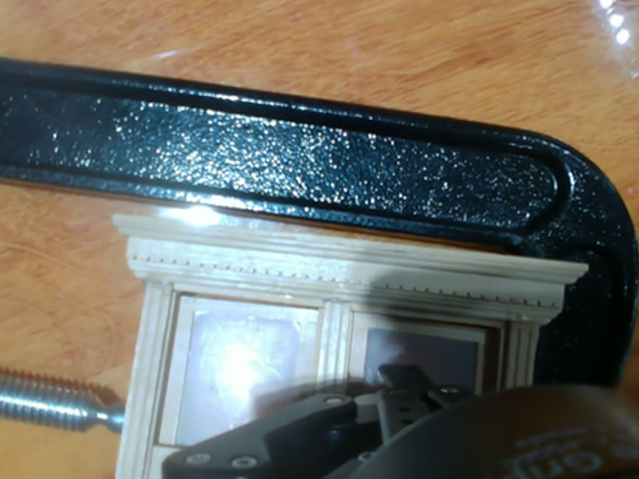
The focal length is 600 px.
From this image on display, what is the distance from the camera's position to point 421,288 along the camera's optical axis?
204 mm

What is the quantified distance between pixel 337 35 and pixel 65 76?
10.2cm

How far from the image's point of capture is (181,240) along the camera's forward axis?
0.673 ft

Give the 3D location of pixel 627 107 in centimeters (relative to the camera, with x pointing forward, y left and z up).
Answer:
(23.4, -11.7, 5.0)

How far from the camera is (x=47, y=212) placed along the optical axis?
0.754ft

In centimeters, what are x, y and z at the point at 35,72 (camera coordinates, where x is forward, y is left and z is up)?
(21.7, 10.4, 6.1)

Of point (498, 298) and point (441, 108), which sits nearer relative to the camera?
point (498, 298)

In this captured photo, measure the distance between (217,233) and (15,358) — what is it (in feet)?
0.324

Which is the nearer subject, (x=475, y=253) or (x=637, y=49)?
(x=475, y=253)

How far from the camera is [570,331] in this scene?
8.49 inches

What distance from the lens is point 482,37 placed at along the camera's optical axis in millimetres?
233

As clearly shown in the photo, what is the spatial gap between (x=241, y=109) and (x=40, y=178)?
0.078 m

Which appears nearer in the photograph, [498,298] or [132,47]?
[498,298]

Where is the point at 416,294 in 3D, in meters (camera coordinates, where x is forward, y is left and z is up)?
(0.205, -0.033, -0.019)

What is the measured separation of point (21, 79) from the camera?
0.218 metres

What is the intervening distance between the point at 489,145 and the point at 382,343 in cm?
8.1

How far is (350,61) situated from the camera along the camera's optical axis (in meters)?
0.232

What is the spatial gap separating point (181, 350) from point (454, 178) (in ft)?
0.381

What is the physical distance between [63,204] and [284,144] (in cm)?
8.9

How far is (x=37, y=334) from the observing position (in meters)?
0.230

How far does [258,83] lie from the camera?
0.232 metres
